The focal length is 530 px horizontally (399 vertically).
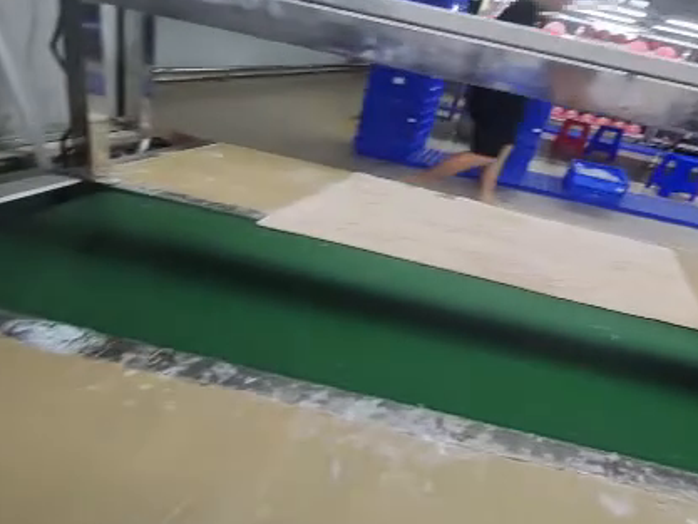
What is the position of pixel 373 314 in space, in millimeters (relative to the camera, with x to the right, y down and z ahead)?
(35, 89, 728)

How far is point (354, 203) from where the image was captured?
1.15m

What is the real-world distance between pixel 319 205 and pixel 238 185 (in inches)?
7.22

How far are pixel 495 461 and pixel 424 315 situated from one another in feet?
0.83

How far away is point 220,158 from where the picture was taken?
134.4 cm

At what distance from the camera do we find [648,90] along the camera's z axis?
12.94 inches

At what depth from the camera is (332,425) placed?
57.3 centimetres

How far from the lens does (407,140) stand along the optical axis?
3448mm

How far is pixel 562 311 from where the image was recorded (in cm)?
77.9

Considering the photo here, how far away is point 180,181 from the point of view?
116.8cm

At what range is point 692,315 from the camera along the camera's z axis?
2.692 feet

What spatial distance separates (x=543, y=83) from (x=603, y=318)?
563 mm

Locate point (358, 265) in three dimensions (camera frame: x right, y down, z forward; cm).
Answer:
(1.9, 0.6, 88.4)

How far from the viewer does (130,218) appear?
997mm

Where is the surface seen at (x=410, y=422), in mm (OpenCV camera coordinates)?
(67, 218, 579)

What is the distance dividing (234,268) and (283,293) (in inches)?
4.36
